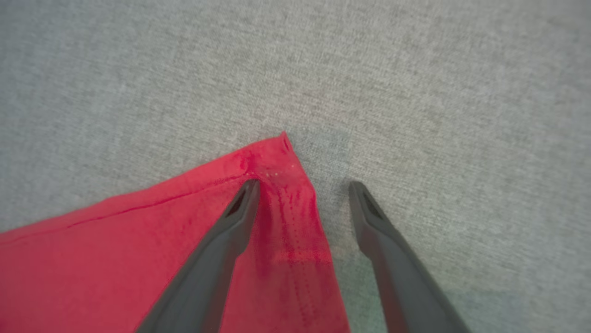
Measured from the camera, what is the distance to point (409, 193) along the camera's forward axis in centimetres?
11.7

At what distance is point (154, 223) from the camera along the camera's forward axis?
11.1 centimetres

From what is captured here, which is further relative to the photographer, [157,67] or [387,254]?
[157,67]

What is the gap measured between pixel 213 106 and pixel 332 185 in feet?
0.260

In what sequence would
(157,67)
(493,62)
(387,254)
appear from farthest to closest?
(157,67), (493,62), (387,254)

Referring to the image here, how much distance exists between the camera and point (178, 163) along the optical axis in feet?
0.430

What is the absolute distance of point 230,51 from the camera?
123mm

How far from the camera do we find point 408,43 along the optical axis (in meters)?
0.112

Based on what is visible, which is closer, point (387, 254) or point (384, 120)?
point (387, 254)

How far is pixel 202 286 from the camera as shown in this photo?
0.205 ft

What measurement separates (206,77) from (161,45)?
33mm

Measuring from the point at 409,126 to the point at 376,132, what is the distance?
1.6 centimetres

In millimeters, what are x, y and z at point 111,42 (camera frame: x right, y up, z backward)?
(-110, 73, -130)

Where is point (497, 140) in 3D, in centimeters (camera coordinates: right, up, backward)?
(9.9, 1.2, -10.8)

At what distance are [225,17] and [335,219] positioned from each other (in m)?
0.125

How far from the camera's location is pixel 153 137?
0.132 meters

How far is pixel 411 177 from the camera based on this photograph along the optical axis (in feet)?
0.381

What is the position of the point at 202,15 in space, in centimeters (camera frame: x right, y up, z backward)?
(-5.1, 8.3, -12.3)

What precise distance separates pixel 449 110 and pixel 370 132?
40 mm

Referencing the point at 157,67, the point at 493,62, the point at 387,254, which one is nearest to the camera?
the point at 387,254

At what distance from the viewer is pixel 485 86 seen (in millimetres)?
108

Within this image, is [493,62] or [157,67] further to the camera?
[157,67]

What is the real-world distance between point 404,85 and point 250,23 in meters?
0.087
